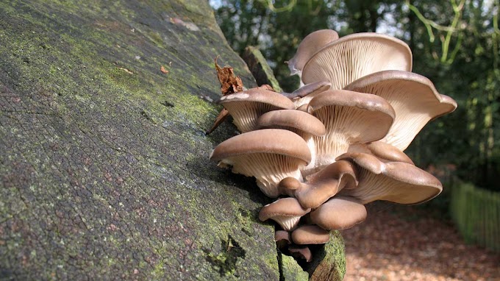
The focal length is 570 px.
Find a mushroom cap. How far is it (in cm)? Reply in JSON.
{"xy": [356, 59], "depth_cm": 49.2}
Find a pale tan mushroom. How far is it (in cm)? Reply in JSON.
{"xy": [406, 101], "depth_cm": 47.3}
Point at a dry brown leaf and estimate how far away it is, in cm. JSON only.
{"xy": [228, 79], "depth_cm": 50.4}
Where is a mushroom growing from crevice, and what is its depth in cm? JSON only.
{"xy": [334, 136], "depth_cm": 45.5}
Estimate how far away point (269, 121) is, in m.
0.428
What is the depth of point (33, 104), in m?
0.388
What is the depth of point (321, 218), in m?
0.412
